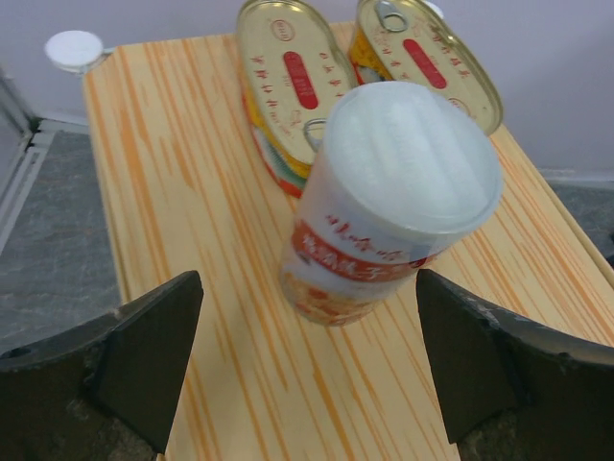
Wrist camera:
<question>In image terms, is the needed movement of the oval gold can seen at (x=404, y=42) to the left or to the right to align it with the gripper?</question>
<answer>left</answer>
<question>Which side of the image would the white-lidded can seen at (x=406, y=180) move toward on its way to the red label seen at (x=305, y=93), the left or the right?</question>
<answer>left</answer>
<question>For moving the white-lidded can seen at (x=406, y=180) to the oval gold can seen at (x=404, y=42), state the direction in the image: up or down.</question>
<answer>up</answer>
<question>Image-space vertical direction needed to move the white-lidded can seen at (x=406, y=180) onto the red label: up or down?</question>
<answer>up</answer>
